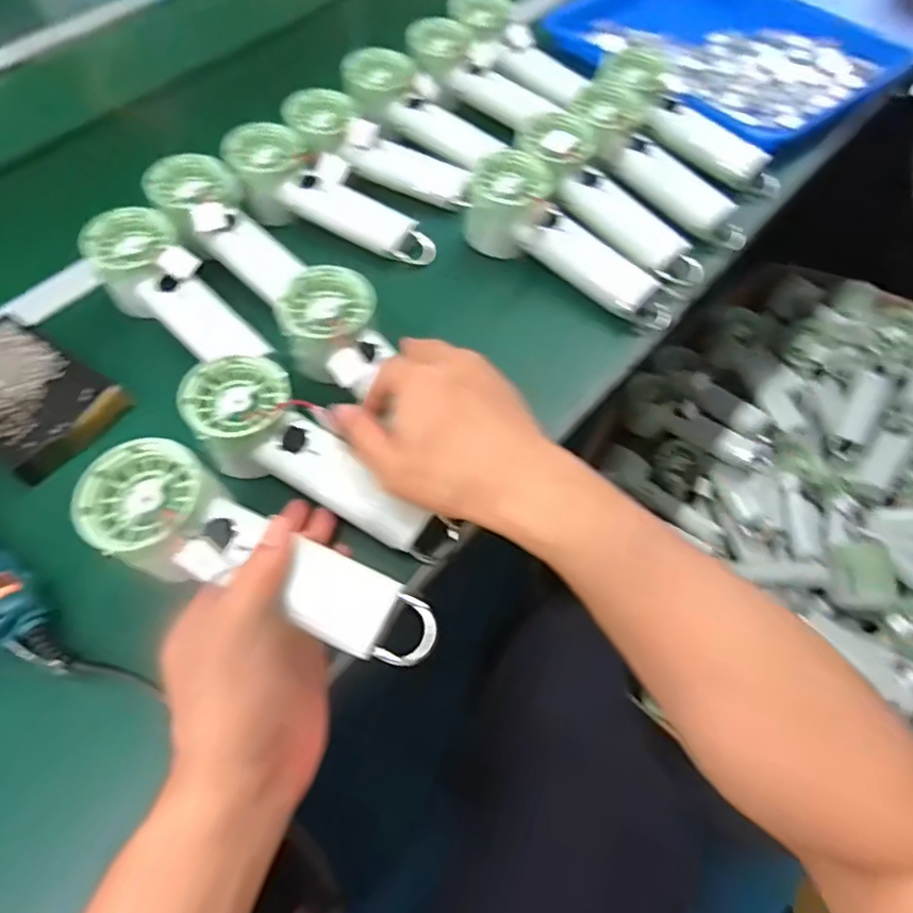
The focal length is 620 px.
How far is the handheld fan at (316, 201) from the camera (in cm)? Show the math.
Opposite edges: (236, 127), (423, 266)
Physical span ≈ 20.6 cm
Span in pixels = √((423 − 236)² + (266 − 127)²) = 233 px
Depth = focal length × physical span / span in pixels = 620 × 20.6 / 233 = 54.8 cm
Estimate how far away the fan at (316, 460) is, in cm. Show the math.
Opposite edges: (208, 361), (425, 562)
Physical span ≈ 19.5 cm
Span in pixels = √((425 − 208)² + (562 − 361)²) = 296 px
Depth = focal length × physical span / span in pixels = 620 × 19.5 / 296 = 40.8 cm
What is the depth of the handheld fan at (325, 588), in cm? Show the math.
Opposite edges: (83, 472), (437, 637)
Physical span ≈ 20.8 cm
Span in pixels = √((437 − 83)² + (637 − 472)²) = 391 px
Depth = focal length × physical span / span in pixels = 620 × 20.8 / 391 = 33.0 cm
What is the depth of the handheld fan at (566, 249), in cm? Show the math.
Opposite edges: (465, 198), (667, 292)
Physical span ≈ 18.4 cm
Span in pixels = √((667 − 465)² + (292 − 198)²) = 223 px
Depth = focal length × physical span / span in pixels = 620 × 18.4 / 223 = 51.2 cm
